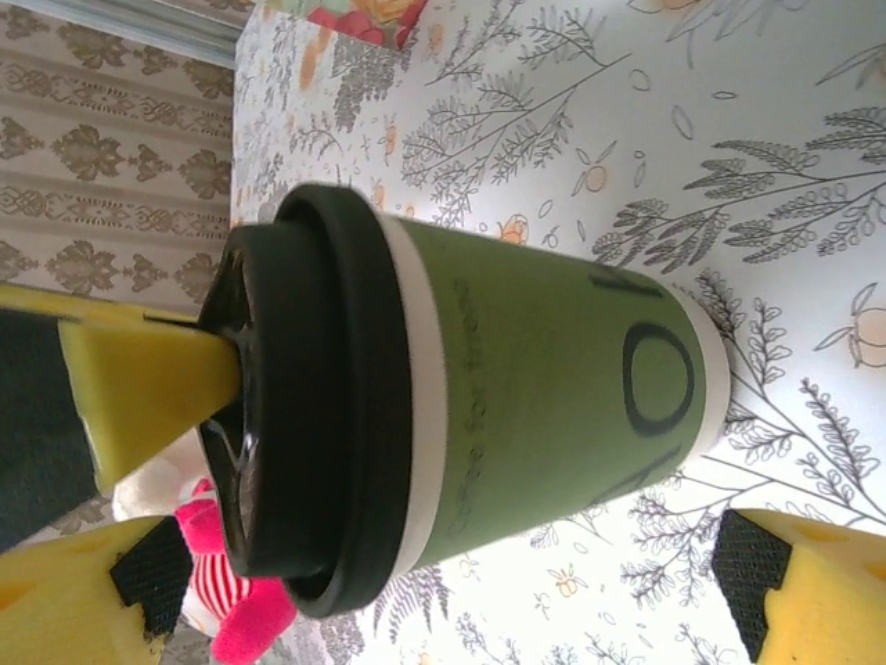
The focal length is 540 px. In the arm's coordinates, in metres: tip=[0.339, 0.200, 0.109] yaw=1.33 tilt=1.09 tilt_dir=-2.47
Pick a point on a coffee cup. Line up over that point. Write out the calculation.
Coffee cup: pixel (554, 401)
Going straight down, the gripper lands at: (453, 538)
Offset right in the picture ≈ 0.005 m
Offset up in the picture ≈ 0.023 m
Picture right, in the arm's axes = (cos(yaw), sin(yaw)) = (cos(1.33), sin(1.33)) = (0.238, 0.971)
Picture up, in the arm's axes = (-sin(yaw), cos(yaw)) = (-0.971, 0.238)
Move = offset right × picture right + offset up × picture up = 0.005 × (0.238, 0.971) + 0.023 × (-0.971, 0.238) = (-0.021, 0.010) m
New position = tip + move = (0.339, 0.200) + (-0.021, 0.010) = (0.318, 0.210) m
Length of the move = √((-0.021)² + 0.010²) = 0.023 m
Lined up to begin with (within 0.02 m)? 0.023 ≥ 0.02, so no
